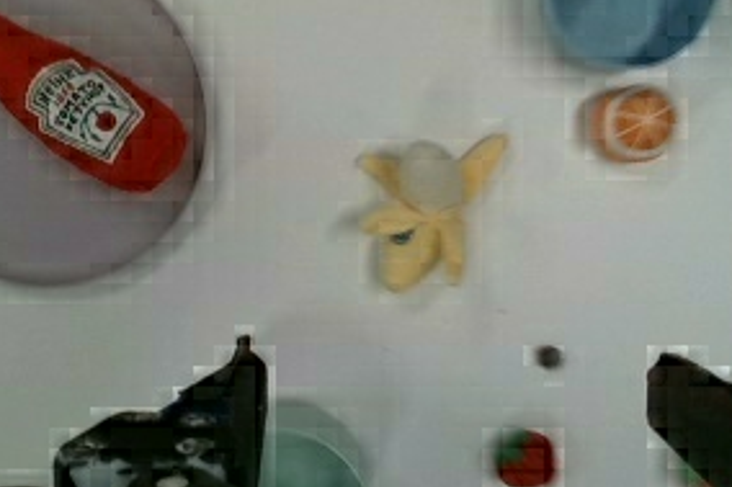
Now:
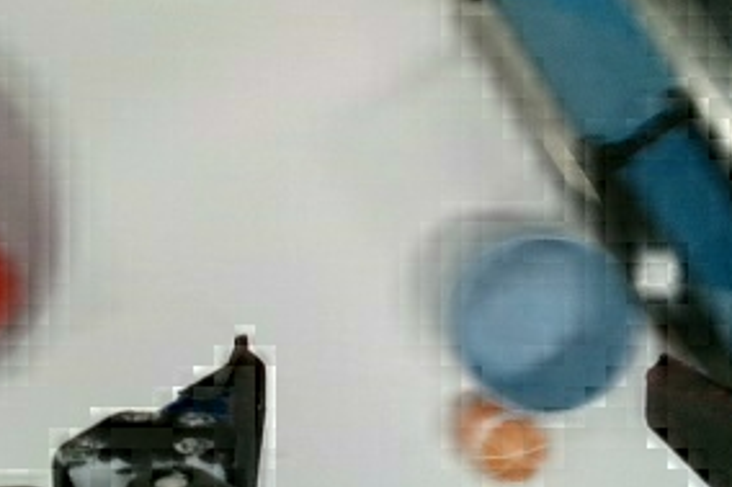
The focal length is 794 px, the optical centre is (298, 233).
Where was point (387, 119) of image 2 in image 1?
hidden
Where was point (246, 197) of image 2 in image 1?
out of view
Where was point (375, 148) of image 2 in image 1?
hidden
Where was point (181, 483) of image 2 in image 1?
on the gripper
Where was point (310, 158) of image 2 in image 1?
hidden
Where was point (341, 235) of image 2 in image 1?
out of view
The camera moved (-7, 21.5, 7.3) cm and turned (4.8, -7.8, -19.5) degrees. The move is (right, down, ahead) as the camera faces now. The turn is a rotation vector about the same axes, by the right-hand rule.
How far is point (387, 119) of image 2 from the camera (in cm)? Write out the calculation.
Same point in image 1: hidden, so can't triangulate
Depth by eye ~ 48.0 cm
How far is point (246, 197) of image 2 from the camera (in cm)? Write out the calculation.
Same point in image 1: out of view, so can't triangulate
Depth by eye ~ 47.8 cm
